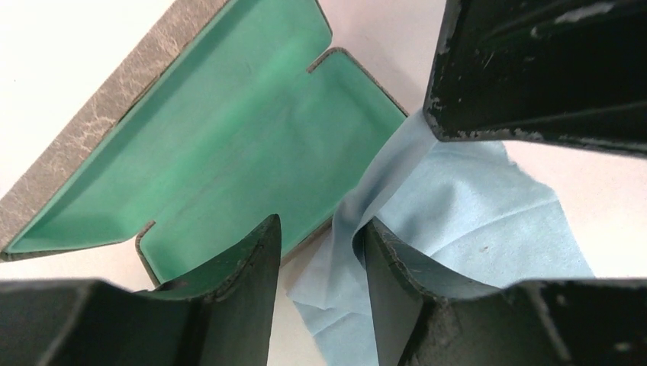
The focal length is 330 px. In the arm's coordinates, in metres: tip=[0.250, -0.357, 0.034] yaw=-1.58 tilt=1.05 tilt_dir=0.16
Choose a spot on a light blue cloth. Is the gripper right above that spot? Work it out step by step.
Light blue cloth: at (472, 206)
Going straight down, the gripper lands at: (328, 224)
Offset right in the image ≈ 0.067 m
Offset up in the image ≈ 0.008 m
Image right, in the arm's axes = (cos(yaw), sin(yaw)) = (cos(-1.58), sin(-1.58)) = (-0.009, -1.000)
Image up, in the arm's axes = (-sin(yaw), cos(yaw)) = (1.000, -0.009)
Move = offset right × image right + offset up × image up = 0.067 × (-0.009, -1.000) + 0.008 × (1.000, -0.009) = (0.007, -0.067) m
Target = tip + move = (0.250, -0.357) + (0.007, -0.067) = (0.257, -0.424) m
Length of the move = √(0.007² + (-0.067)²) = 0.067 m
Lined up (within 0.02 m)? 0.067 ≥ 0.02, so no
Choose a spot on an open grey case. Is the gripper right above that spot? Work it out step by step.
Open grey case: at (252, 130)
Going straight down, the gripper lands at: (328, 224)
Offset right in the image ≈ -0.043 m
Offset up in the image ≈ 0.052 m
Image right, in the arm's axes = (cos(yaw), sin(yaw)) = (cos(-1.58), sin(-1.58)) = (-0.009, -1.000)
Image up, in the arm's axes = (-sin(yaw), cos(yaw)) = (1.000, -0.009)
Move = offset right × image right + offset up × image up = -0.043 × (-0.009, -1.000) + 0.052 × (1.000, -0.009) = (0.052, 0.043) m
Target = tip + move = (0.250, -0.357) + (0.052, 0.043) = (0.302, -0.314) m
Length of the move = √(0.052² + 0.043²) = 0.067 m
Lined up (within 0.02 m)? 0.067 ≥ 0.02, so no
